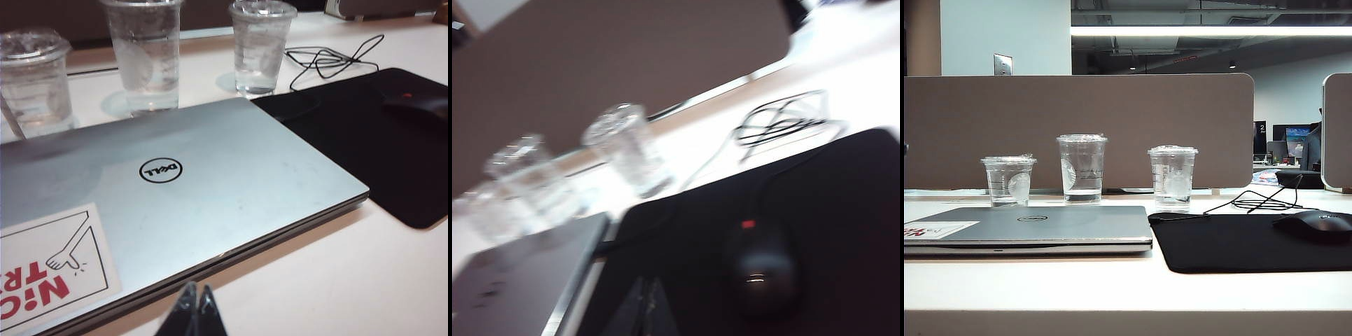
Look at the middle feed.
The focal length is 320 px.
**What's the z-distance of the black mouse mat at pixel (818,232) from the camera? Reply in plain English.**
From where the picture was taken, the black mouse mat at pixel (818,232) is about 11.0 inches away.

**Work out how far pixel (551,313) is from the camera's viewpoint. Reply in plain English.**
Pixel (551,313) appears at a camera distance of 13.7 inches.

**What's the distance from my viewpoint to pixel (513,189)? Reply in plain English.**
In this image, the depth of pixel (513,189) is roughly 18.8 inches.

